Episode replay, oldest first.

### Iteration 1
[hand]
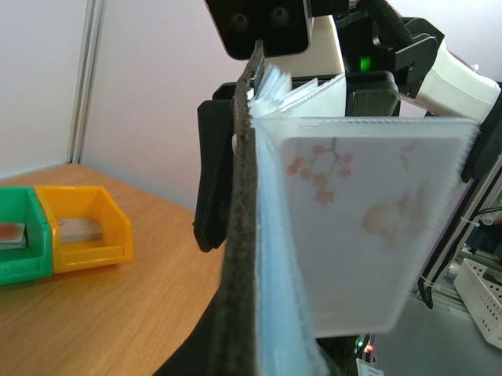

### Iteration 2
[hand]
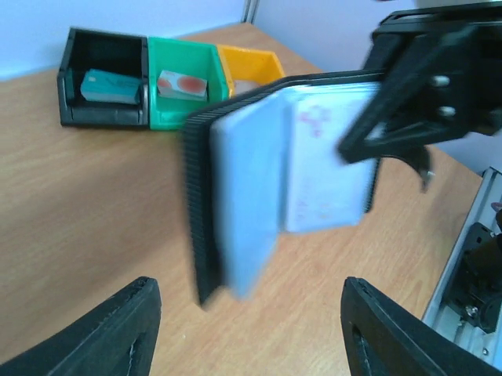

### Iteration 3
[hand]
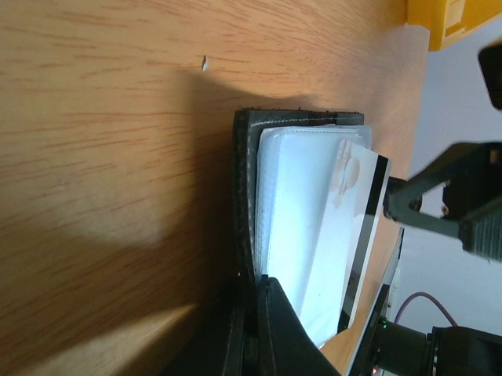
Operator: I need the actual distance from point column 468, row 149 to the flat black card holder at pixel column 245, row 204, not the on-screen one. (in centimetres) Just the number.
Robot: 18.5
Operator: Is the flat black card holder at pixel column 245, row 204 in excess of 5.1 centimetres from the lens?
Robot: yes
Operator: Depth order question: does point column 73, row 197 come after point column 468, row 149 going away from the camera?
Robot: no
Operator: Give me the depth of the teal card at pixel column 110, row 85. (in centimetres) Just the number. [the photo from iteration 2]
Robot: 52.0
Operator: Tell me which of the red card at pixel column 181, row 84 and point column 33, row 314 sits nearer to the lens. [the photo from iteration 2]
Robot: point column 33, row 314
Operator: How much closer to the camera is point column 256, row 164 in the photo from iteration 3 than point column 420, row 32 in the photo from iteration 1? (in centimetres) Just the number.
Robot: 16.3
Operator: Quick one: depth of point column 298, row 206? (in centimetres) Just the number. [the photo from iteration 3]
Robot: 9.6
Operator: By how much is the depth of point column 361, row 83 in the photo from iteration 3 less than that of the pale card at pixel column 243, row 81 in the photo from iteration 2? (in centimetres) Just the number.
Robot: 43.3
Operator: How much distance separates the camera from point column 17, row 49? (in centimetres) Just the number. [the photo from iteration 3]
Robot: 4.1
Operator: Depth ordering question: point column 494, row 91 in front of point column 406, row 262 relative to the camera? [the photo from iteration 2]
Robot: yes
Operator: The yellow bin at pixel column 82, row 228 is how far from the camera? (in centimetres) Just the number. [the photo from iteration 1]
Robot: 57.0
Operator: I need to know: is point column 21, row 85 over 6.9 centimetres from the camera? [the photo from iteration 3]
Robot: no
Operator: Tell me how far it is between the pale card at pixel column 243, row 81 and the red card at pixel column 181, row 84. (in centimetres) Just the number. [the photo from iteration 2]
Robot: 13.2
